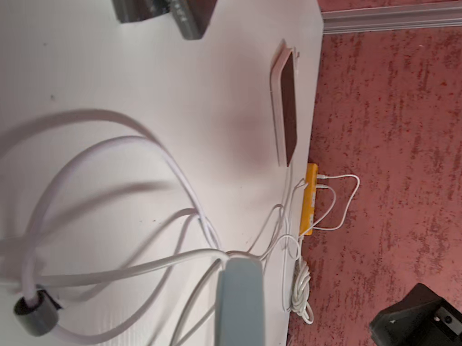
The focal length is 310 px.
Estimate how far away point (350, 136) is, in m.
0.72
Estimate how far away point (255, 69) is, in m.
0.34
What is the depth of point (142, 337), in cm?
21.5
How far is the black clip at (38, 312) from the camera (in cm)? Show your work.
Physical size ≈ 1.5 cm
Opposite edges: (27, 300), (53, 328)
Apparent size = √((53 − 27)² + (328 − 300)²) = 38 px
Depth = focal length × physical size ÷ apparent size = 310 × 1.5 ÷ 38 = 12.2 cm
